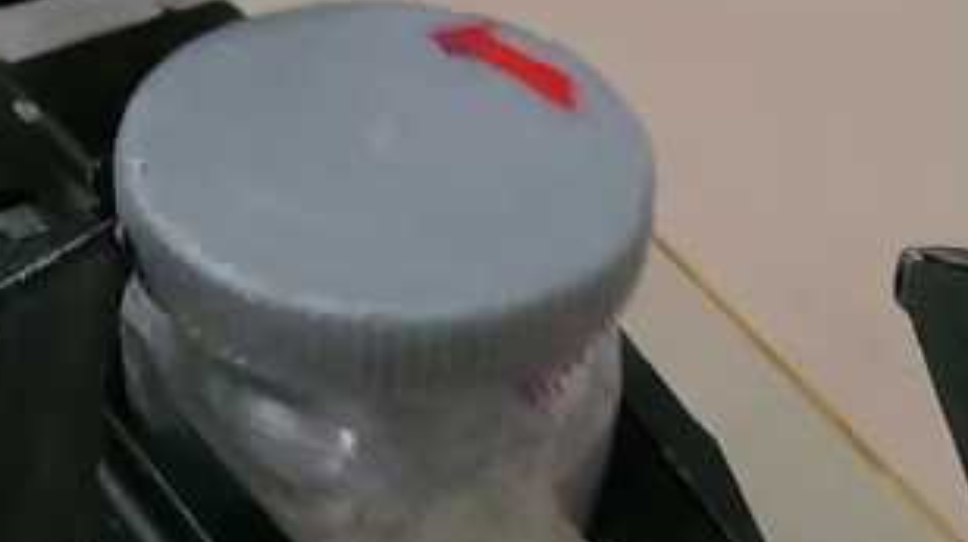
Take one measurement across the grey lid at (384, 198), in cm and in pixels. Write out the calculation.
True size ~ 4.5 cm
Endpoints: (117, 198), (650, 198)
Size in pixels = 650 - 117 = 533 px
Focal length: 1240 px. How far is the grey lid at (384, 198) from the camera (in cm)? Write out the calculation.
Depth = focal length * true size / size in pixels = 1240 * 4.5 / 533 = 10.5 cm
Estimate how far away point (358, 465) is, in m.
0.101
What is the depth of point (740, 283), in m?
0.390
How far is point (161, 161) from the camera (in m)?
0.107
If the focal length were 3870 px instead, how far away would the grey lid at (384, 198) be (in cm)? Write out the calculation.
Depth = focal length * true size / size in pixels = 3870 * 4.5 / 533 = 32.7 cm
